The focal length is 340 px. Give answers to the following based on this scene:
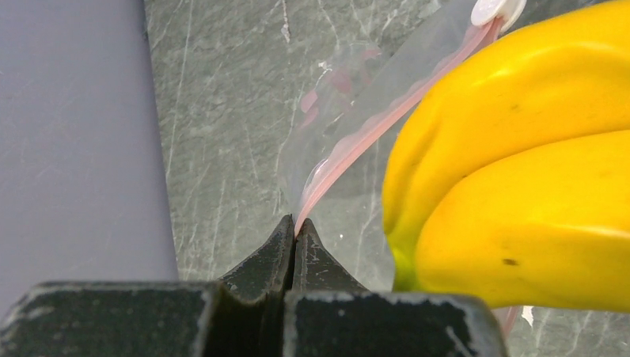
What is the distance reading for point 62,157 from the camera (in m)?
0.470

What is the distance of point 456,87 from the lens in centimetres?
8.7

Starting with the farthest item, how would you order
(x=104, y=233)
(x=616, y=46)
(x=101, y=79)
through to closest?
(x=101, y=79) > (x=104, y=233) > (x=616, y=46)

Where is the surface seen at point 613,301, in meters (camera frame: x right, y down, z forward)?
(0.054, 0.022, 0.061)

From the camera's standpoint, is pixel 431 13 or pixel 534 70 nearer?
pixel 534 70

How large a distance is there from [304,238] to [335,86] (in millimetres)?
351

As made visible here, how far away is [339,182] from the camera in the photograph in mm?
436

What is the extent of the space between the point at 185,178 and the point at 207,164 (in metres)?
0.055

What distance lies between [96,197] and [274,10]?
0.376m

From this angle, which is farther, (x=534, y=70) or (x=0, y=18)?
(x=0, y=18)

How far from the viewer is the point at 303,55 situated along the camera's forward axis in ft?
1.503

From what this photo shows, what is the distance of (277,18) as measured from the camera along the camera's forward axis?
0.476 meters

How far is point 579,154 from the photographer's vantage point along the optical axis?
66 millimetres

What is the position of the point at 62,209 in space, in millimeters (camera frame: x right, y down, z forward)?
(-343, 42, 458)

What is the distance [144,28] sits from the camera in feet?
2.056

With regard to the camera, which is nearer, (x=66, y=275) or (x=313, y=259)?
(x=313, y=259)

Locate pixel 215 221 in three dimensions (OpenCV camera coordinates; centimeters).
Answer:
(-15.5, 6.7, 53.3)

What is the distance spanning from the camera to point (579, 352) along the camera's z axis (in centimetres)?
32.2

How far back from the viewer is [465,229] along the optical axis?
0.077m

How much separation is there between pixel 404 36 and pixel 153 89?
44.3cm

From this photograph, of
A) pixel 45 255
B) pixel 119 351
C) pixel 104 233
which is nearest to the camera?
pixel 119 351

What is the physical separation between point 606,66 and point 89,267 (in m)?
0.575

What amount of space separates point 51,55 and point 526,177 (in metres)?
0.611
